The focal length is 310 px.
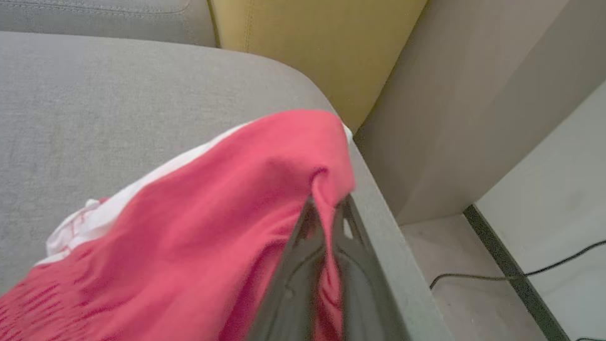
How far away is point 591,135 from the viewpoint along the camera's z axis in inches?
19.94

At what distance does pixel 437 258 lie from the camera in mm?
663

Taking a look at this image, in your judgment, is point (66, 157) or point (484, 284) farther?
point (484, 284)

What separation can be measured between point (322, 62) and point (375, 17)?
0.344ft

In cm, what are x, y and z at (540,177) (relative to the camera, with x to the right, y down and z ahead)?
(48.7, 1.4, 59.3)

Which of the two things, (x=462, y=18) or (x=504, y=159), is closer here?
(x=462, y=18)

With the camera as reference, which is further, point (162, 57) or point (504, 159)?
point (504, 159)

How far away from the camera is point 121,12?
1.415 ft

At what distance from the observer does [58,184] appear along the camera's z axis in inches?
7.77

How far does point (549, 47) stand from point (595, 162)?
285mm

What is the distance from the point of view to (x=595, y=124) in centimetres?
50.0

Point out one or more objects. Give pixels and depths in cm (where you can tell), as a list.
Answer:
- garment [187,238]
- yellow cushion [312,5]: 43.2 cm

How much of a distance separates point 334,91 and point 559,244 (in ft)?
1.76

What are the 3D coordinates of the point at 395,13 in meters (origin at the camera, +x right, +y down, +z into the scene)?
(0.143, -0.245, 0.473)

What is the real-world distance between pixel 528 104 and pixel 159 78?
1.681 ft

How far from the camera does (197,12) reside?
50.4cm

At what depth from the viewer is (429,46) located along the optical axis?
50.8 centimetres

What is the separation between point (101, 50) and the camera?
31.1cm
